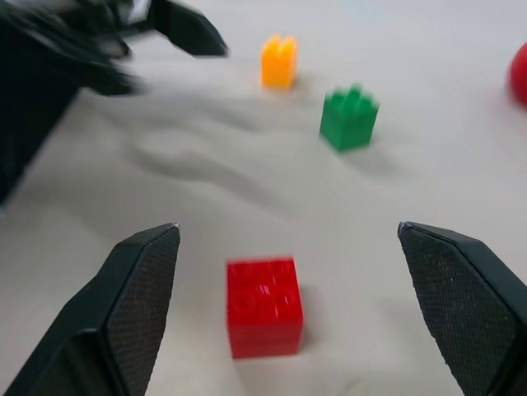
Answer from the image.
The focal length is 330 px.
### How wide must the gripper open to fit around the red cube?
1.2 inches

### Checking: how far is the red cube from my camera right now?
5.2 inches

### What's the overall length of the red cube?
1.8 inches

